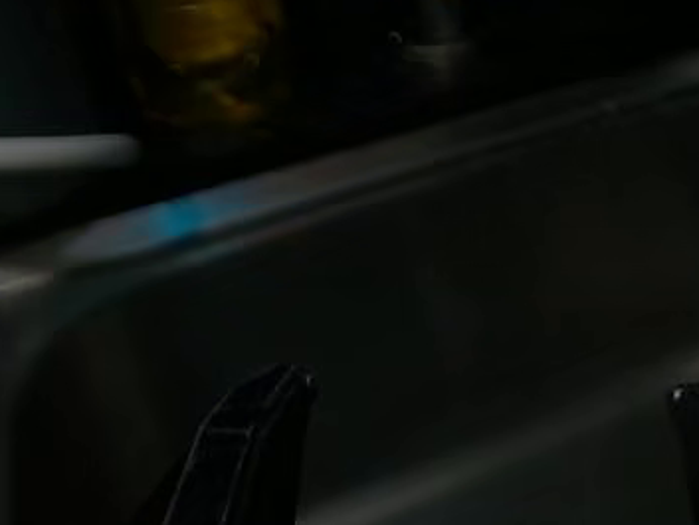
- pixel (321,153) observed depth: 0.398 meters
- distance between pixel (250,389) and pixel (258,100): 0.344 meters
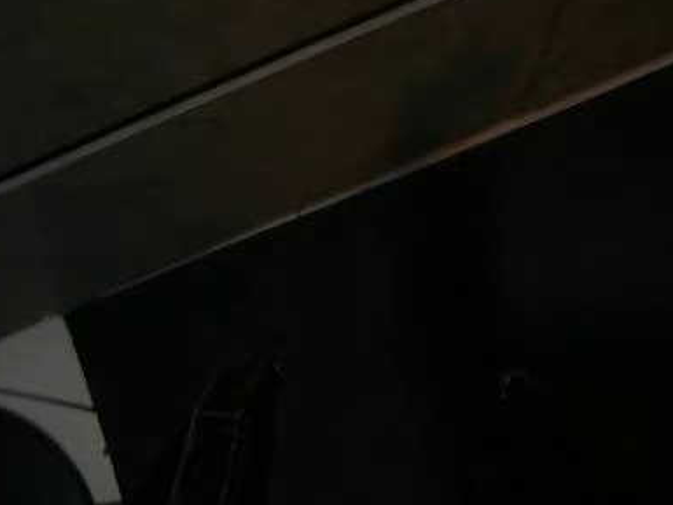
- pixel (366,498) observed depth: 0.632 meters
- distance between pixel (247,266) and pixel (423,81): 0.297 meters
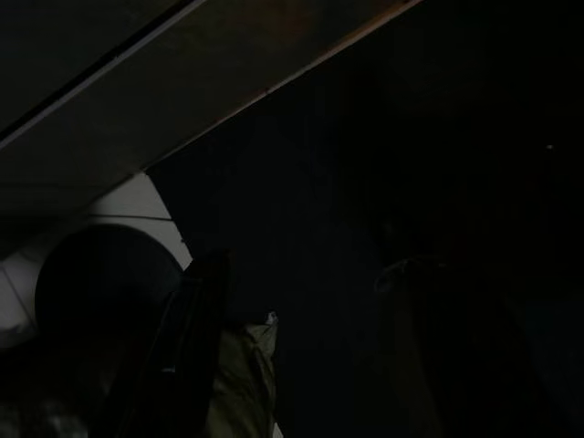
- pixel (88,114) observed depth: 0.365 meters
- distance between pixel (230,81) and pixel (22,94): 0.234 meters
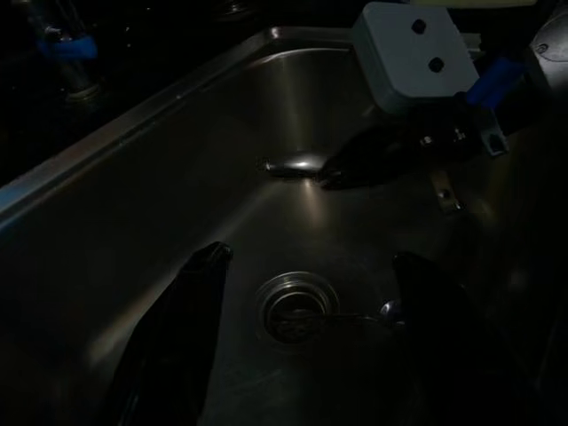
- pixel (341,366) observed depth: 0.379 meters
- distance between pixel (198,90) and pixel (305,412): 0.371 meters
